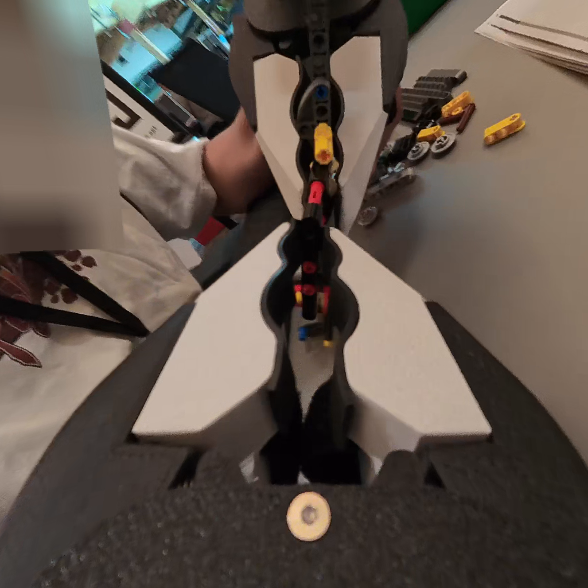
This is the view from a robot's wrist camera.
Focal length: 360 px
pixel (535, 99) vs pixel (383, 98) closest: Pixel (383, 98).
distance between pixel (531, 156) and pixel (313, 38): 5.4 inches.
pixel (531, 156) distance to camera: 7.4 inches.
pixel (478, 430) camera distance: 2.5 inches.
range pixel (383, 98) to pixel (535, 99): 4.8 inches.
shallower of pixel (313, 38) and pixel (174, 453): Pixel (174, 453).
